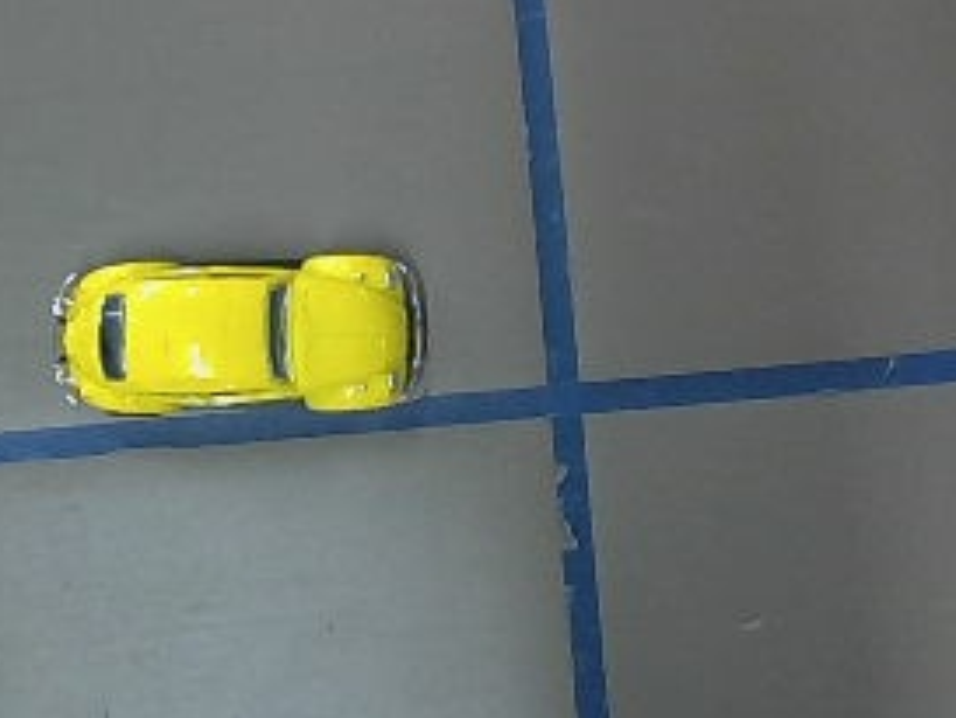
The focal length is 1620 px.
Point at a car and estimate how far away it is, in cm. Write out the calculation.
Position in the image: (323, 330)
Opposite edges: (58, 337), (422, 331)
Apparent size = √((422 − 58)² + (337 − 331)²) = 364 px
True size ≈ 11.1 cm
Distance from the camera = focal length × true size / apparent size = 1620 × 11.1 / 364 = 49.4 cm
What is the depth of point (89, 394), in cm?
49.6
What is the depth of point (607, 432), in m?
0.51
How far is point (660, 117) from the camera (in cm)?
51.2
